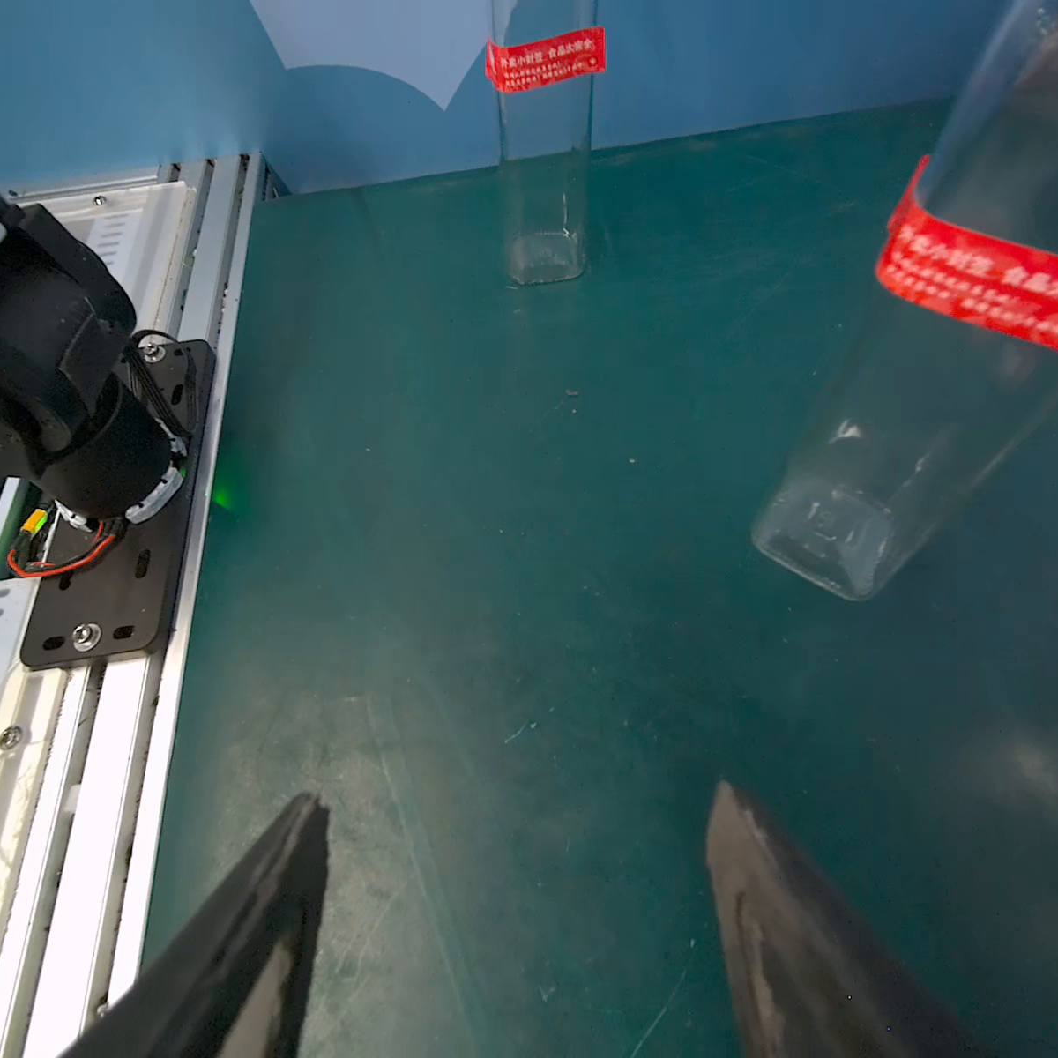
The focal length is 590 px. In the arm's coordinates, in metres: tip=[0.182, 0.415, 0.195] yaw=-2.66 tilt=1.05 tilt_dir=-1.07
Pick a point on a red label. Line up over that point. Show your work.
Red label: at (1049, 299)
Spot straight below the gripper: (521, 888)
Gap right in the picture: about 0.128 m
Gap up in the picture: about 0.104 m
Picture right, in the arm's axes = (cos(yaw), sin(yaw)) = (cos(-2.66), sin(-2.66)) = (-0.886, -0.463)
Picture up, in the arm's axes = (-sin(yaw), cos(yaw)) = (0.463, -0.886)
Move = gap right * picture right + gap up * picture up = 0.128 * (-0.886, -0.463) + 0.104 * (0.463, -0.886) = (-0.065, -0.151) m
Target = tip + move = (0.182, 0.415) + (-0.065, -0.151) = (0.117, 0.264) m
Distance to move = sqrt((-0.065)^2 + (-0.151)^2) = 0.164 m
Already lined up (within 0.02 m)? 0.164 >= 0.02, so no
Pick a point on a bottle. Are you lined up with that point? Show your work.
Bottle: at (544, 34)
Spot straight below the gripper: (521, 888)
Gap right in the picture: about 0.015 m
Gap up in the picture: about 0.337 m
Picture right, in the arm's axes = (cos(yaw), sin(yaw)) = (cos(-2.66), sin(-2.66)) = (-0.886, -0.463)
Picture up, in the arm's axes = (-sin(yaw), cos(yaw)) = (0.463, -0.886)
Move = gap right * picture right + gap up * picture up = 0.015 * (-0.886, -0.463) + 0.337 * (0.463, -0.886) = (0.143, -0.306) m
Target = tip + move = (0.182, 0.415) + (0.143, -0.306) = (0.325, 0.109) m
Distance to move = sqrt(0.143^2 + (-0.306)^2) = 0.338 m
Lined up (within 0.02 m)? 0.338 >= 0.02, so no
